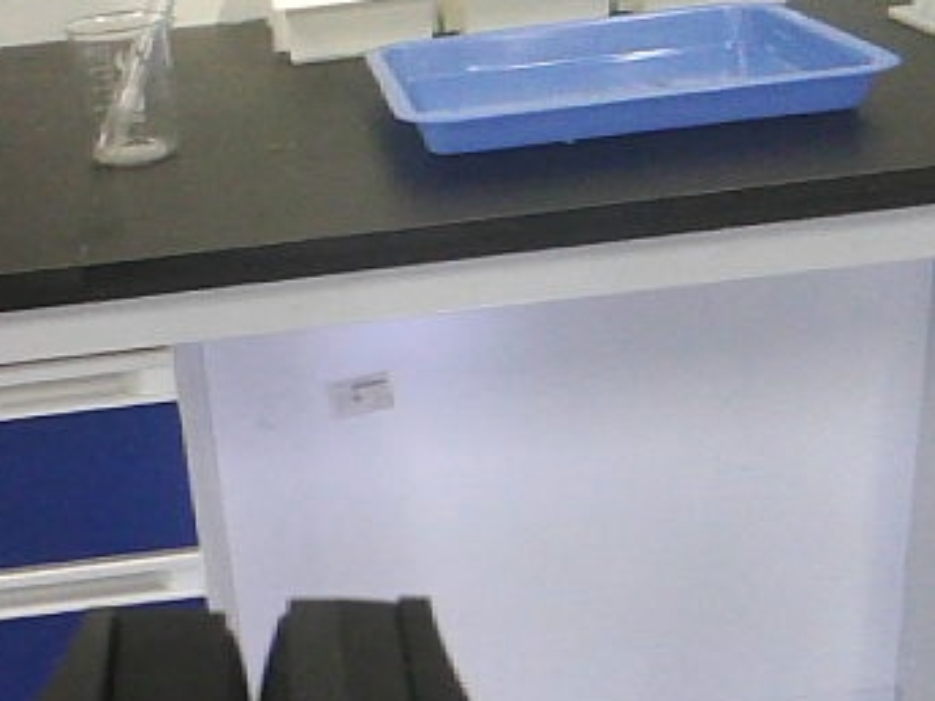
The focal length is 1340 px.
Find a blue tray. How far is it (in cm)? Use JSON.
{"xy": [512, 74], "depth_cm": 107.8}
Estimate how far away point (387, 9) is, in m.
1.191
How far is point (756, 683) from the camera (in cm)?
137.2
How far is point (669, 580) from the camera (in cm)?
131.9
